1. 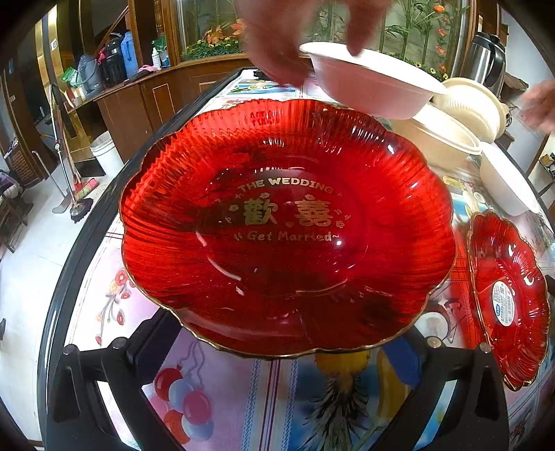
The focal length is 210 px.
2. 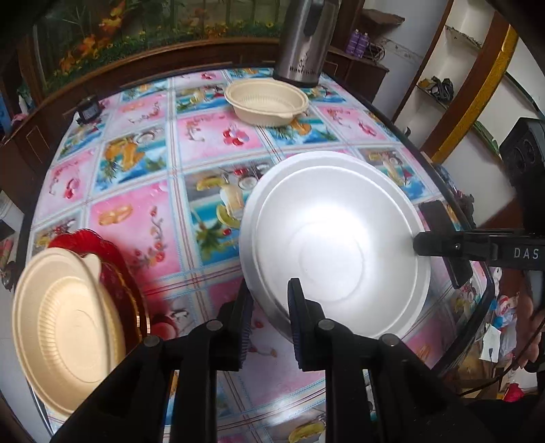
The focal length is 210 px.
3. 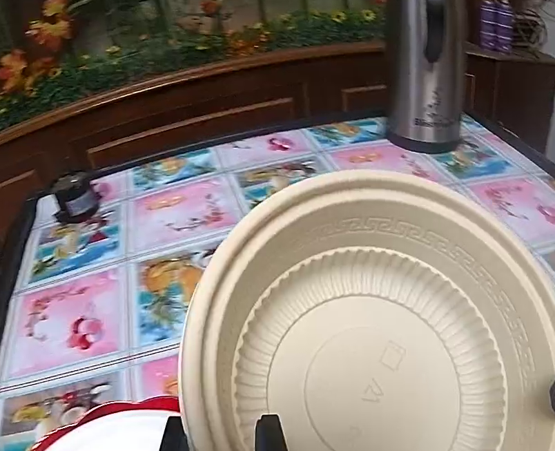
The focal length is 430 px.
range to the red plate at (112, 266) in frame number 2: 158 millimeters
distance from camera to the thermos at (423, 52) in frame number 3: 539 millimeters
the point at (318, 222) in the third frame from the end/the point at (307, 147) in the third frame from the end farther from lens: The point at (307, 147) in the third frame from the end
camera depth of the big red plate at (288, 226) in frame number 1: 139 millimeters
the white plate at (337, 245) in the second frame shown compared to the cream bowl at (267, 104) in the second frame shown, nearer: The white plate
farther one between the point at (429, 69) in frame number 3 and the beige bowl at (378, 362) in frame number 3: The point at (429, 69) in frame number 3
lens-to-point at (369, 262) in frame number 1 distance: 120 millimeters
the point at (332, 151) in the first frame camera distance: 177 millimeters
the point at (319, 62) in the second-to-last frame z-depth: 396 millimeters
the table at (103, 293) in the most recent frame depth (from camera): 428 millimeters
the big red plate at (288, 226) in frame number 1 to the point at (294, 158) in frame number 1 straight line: 73 millimeters
